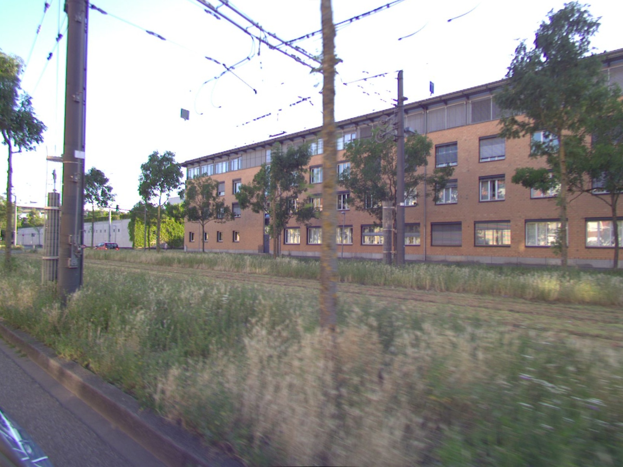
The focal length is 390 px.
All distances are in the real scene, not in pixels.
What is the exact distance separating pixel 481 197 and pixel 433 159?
17.4 ft

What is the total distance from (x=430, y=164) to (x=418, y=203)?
137 inches

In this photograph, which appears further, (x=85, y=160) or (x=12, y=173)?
(x=12, y=173)

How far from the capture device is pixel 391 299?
10.2m

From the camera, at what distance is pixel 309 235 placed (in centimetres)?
4438

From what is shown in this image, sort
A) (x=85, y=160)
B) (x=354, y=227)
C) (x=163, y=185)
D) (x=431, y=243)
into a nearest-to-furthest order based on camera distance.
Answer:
(x=85, y=160), (x=163, y=185), (x=431, y=243), (x=354, y=227)

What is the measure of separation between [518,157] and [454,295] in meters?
22.8

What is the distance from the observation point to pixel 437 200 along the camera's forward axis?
28136 millimetres

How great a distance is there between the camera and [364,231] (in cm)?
3904

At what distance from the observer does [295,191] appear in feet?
128

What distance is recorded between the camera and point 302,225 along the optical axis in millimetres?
36979

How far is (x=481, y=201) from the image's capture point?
31.4m

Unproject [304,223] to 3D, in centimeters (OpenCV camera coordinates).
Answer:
(-67, -94, 3715)

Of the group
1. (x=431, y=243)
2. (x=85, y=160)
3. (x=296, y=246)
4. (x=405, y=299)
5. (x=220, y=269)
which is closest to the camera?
(x=85, y=160)

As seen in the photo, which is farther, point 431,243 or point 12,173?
point 431,243

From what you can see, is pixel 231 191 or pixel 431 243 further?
pixel 231 191

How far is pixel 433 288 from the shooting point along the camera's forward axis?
11962 millimetres

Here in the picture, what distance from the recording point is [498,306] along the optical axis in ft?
29.0

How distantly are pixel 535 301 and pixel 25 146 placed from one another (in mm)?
15598

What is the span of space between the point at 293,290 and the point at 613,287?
26.6 ft

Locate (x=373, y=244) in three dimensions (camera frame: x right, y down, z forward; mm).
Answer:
(6124, 1068, 38191)

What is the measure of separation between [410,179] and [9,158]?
2496 cm

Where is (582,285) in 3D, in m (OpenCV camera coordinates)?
(6.75, 1.26, 9.59)
